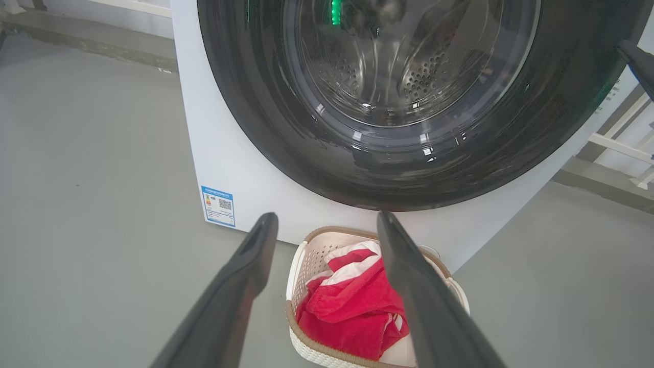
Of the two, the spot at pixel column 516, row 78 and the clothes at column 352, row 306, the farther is the clothes at column 352, row 306.
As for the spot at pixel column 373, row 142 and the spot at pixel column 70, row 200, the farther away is the spot at pixel column 70, row 200.
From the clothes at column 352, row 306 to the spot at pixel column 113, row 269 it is 0.472 meters.
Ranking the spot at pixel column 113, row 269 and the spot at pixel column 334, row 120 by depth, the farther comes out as the spot at pixel column 113, row 269.
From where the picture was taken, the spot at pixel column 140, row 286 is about 0.458 meters away.
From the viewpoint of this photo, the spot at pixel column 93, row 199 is 0.582 meters away.
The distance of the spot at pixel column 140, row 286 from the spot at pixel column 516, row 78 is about 0.689 meters.
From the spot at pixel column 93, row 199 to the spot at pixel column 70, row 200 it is 0.050 meters.
